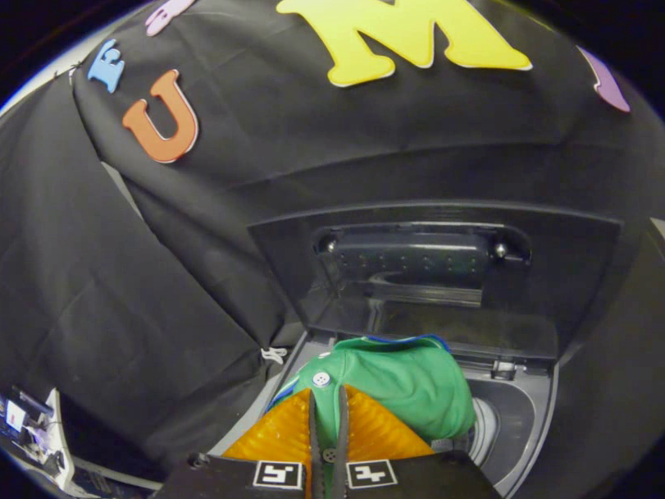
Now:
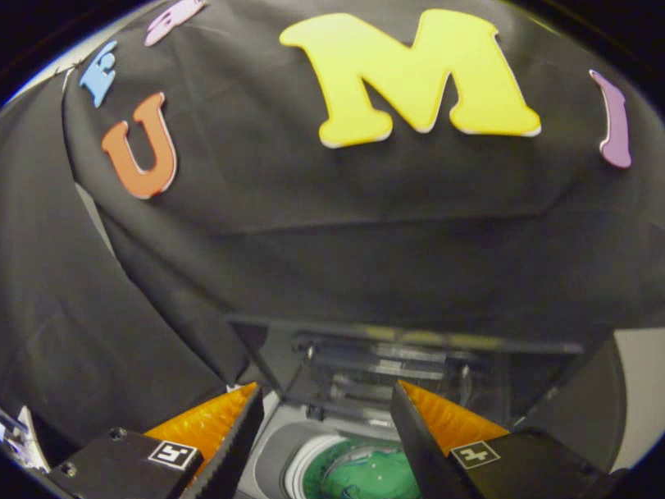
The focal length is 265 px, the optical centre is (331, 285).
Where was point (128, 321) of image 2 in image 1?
[160, 285]
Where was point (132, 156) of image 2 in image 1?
[154, 127]
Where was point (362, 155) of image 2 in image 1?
[372, 93]
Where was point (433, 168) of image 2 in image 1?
[441, 100]
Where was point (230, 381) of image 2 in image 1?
[264, 343]
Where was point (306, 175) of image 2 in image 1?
[322, 116]
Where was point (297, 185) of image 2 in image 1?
[315, 127]
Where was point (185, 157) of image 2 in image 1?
[205, 118]
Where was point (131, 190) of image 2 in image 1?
[156, 157]
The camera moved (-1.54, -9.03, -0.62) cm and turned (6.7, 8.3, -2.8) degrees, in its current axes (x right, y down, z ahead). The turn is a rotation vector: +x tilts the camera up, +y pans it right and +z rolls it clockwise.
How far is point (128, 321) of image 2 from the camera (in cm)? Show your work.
Match in image 1: (160, 285)
Lens distortion: too large to triangulate
Depth by eye ≈ 74.1 cm
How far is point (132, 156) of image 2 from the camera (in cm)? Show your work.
Match in image 1: (154, 127)
Lens distortion: too large to triangulate
Depth by eye ≈ 47.9 cm
